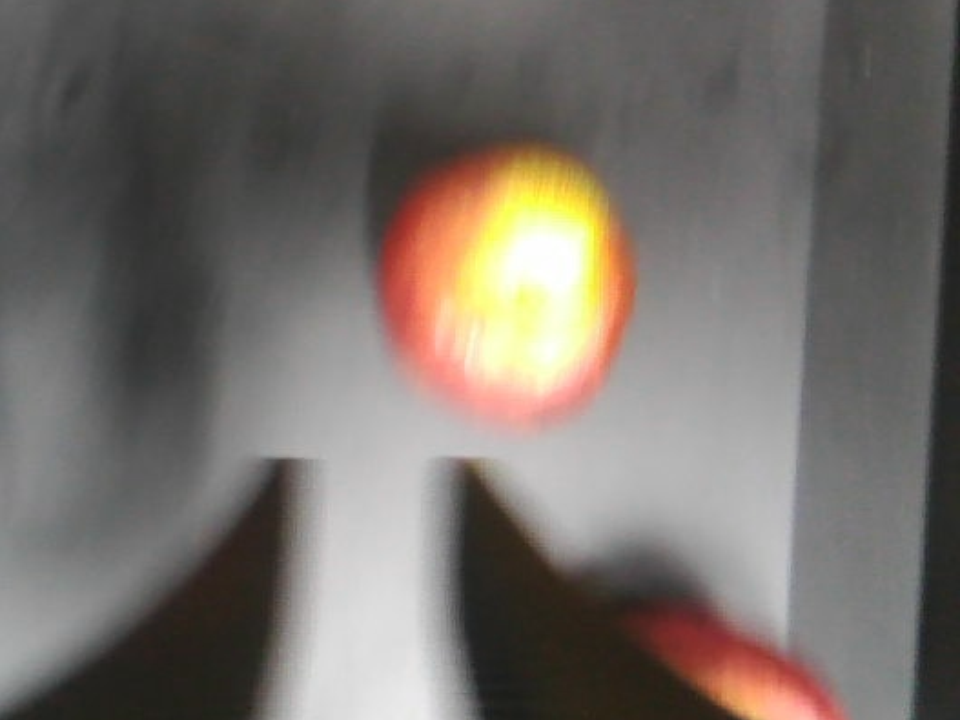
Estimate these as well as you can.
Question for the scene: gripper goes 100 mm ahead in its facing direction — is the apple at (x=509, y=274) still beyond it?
yes
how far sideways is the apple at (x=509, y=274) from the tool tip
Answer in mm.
right 35 mm
